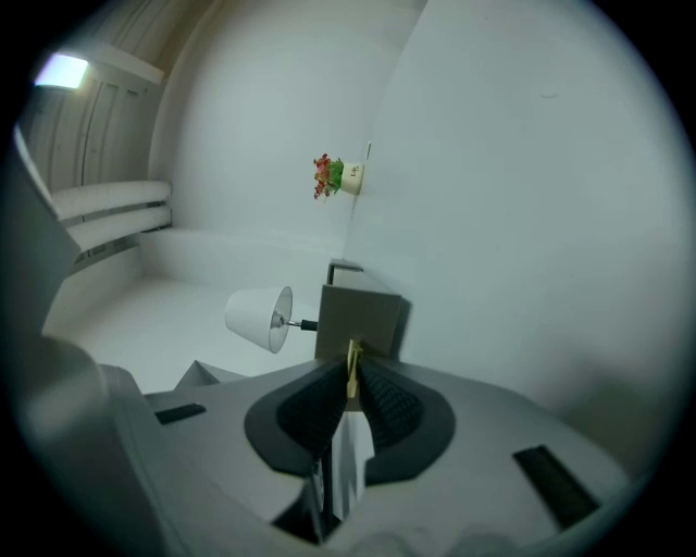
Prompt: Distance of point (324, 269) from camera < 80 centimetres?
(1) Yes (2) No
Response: 2

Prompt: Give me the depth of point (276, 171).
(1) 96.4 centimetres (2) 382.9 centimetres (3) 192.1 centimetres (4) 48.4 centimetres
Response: 1

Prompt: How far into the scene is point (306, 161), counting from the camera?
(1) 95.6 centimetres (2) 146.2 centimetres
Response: 1

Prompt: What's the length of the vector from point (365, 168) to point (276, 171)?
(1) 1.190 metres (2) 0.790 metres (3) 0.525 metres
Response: 2

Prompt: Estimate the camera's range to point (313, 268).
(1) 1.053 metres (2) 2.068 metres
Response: 1

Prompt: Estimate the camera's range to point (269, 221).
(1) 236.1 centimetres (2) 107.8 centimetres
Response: 2

